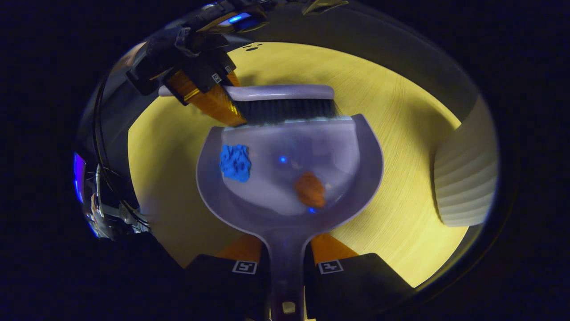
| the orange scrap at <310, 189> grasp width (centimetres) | 3 |
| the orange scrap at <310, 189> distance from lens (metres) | 0.16 |
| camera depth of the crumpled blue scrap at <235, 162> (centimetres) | 17 |
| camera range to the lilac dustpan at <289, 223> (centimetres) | 14 |
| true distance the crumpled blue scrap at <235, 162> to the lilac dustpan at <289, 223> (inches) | 4 |
